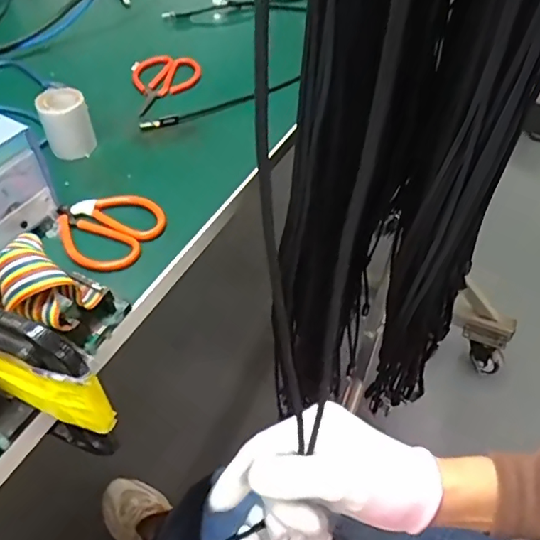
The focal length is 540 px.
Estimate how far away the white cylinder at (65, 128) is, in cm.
50.0
